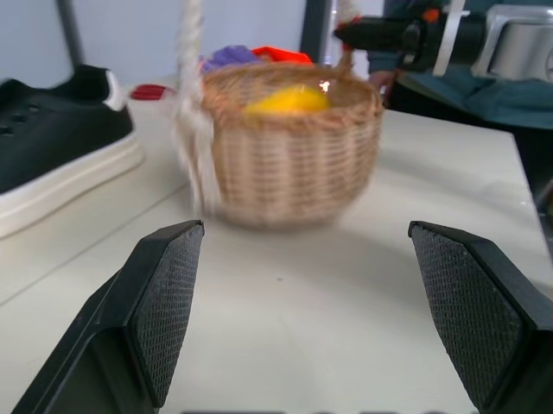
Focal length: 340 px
pixel x=142, y=329 distance to camera - 62 millimeters.
closer: pixel x=356, y=35 or pixel x=241, y=187 - Pixel x=241, y=187.
range to pixel x=111, y=241 - 305 millimeters.
depth offset pixel x=87, y=160 relative to pixel x=327, y=165 - 84 millimeters.
distance from camera to pixel x=313, y=100 - 356 millimeters.
pixel x=142, y=329 to pixel x=356, y=35 straight line - 353 millimeters.
